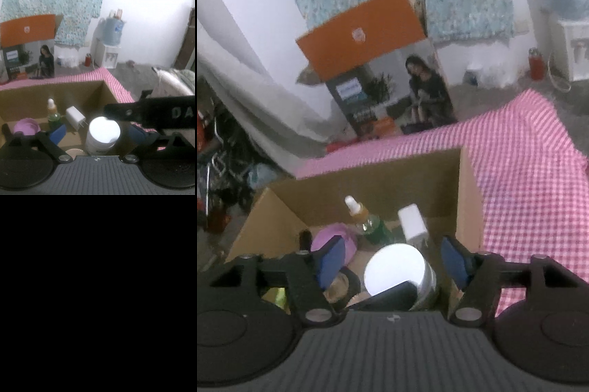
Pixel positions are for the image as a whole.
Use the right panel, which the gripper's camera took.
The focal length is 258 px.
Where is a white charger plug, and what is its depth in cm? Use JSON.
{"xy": [412, 222], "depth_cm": 30.0}
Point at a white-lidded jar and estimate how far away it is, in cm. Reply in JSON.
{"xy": [394, 270], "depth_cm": 18.8}
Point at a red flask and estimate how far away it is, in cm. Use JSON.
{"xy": [535, 64], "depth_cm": 118.7}
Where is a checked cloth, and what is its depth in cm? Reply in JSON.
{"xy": [533, 169], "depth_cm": 31.8}
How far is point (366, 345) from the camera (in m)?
0.046
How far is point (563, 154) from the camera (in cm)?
31.3
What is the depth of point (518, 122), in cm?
38.3
